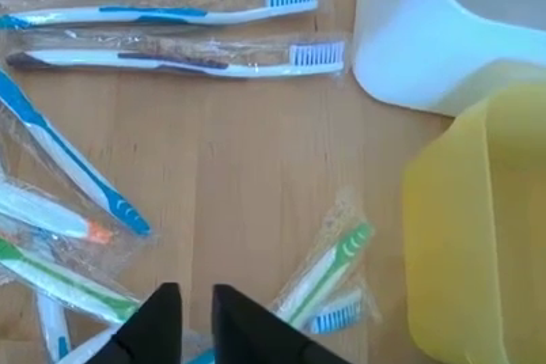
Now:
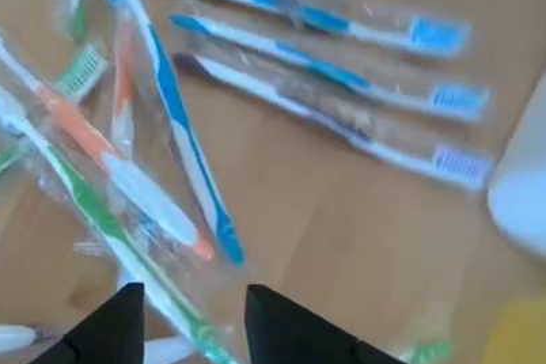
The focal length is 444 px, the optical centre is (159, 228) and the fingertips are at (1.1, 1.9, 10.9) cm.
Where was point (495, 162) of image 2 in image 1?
[348, 38]
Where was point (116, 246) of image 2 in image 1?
[15, 267]
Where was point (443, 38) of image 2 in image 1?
out of view
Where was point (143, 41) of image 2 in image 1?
out of view
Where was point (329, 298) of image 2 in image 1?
[243, 228]
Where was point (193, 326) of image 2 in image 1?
[117, 310]
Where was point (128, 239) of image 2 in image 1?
[25, 256]
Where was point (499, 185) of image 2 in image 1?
[359, 57]
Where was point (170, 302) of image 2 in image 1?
[85, 296]
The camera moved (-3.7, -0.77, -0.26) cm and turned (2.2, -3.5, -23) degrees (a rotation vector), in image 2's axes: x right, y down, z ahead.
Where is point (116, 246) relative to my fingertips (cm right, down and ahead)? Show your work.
Same point in image 1: (15, 267)
Lens distortion: small
Corrected for the turn = (15, 267) rotated by (-2.2, 3.5, 23) degrees = (37, 230)
Disparity in x = 37 - 116 = -79 px
Pixels from centre = 37 - 159 = -122 px
Depth = (focal length * move right - pixels from centre * move ahead) / disparity = (444 * (-3.7) - (-122) * (-0.26)) / (-79) = (-1642.8 - 31.72) / (-79) = -1674.52 / (-79) = 21.2 cm
Right of the camera = (x - centre x) * depth / focal length = (116 - 159) * 21.2 / 444 = -2.1 cm
Down from the camera = (y - centre y) * depth / focal length = (246 - 228) * 21.2 / 444 = 0.9 cm
From the fingertips = (right, down, depth) - fingertips = (-2.1, 0.9, 21.2) - (1.1, 1.9, 10.9) = (-3.2, -1.0, 10.3) cm
Between the fingers? no
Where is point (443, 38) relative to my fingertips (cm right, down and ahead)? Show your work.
Same point in image 1: out of view, so can't triangulate
Estimated depth ~ 25.3 cm
Right of the camera ~ 16.4 cm
Down from the camera ~ -10.9 cm
From the fingertips = (right, down, depth) - fingertips = (16.4, -10.9, 25.3) - (1.1, 1.9, 10.9) = (15.3, -12.8, 14.4) cm
Between the fingers? no
